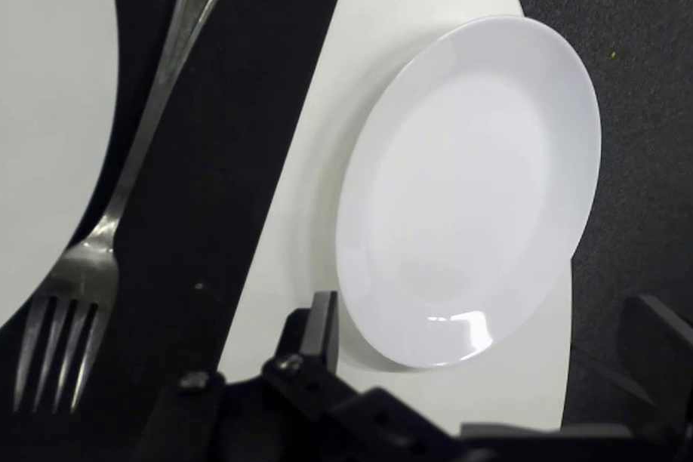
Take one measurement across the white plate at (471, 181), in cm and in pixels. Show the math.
Physical span ≈ 18.9 cm
Edge pixels: (392, 359), (542, 25)
Apparent span = √((542 − 392)² + (359 − 25)²) = 366 px
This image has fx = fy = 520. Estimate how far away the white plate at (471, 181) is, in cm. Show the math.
Distance from the camera = focal length × physical span ÷ apparent span = 520 × 18.9 ÷ 366 = 26.9 cm
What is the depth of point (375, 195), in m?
0.255
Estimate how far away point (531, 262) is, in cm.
34.7
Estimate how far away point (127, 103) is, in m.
0.178
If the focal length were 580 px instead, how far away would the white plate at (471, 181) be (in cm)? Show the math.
Distance from the camera = focal length × physical span ÷ apparent span = 580 × 18.9 ÷ 366 = 30.0 cm
